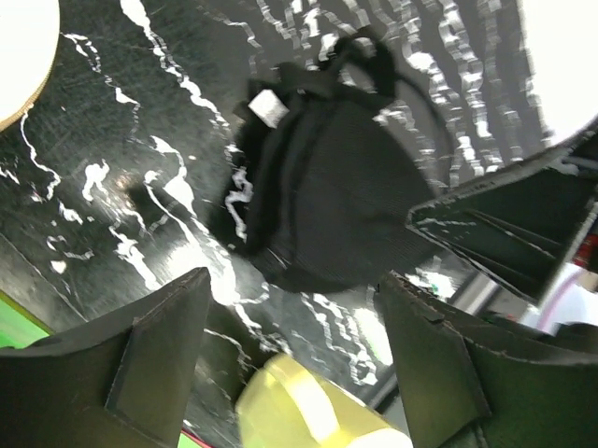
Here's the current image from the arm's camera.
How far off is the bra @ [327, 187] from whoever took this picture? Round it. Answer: 25 centimetres.
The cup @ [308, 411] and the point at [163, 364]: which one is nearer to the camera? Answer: The point at [163, 364].
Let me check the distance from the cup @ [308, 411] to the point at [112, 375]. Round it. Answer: 14 centimetres.
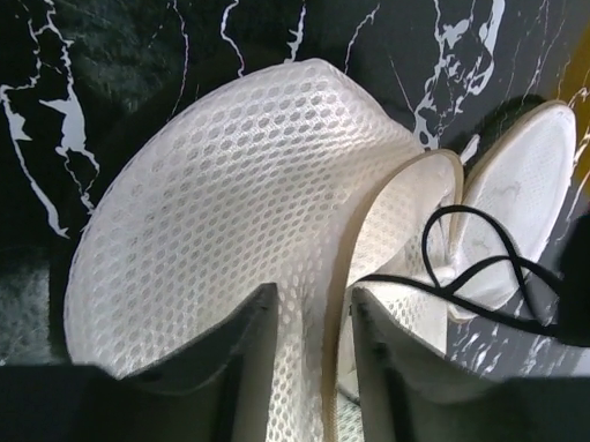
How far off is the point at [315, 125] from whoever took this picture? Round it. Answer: 15 centimetres.
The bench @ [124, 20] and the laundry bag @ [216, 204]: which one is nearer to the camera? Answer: The bench.
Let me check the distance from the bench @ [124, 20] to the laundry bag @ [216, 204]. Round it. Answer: 6 centimetres.
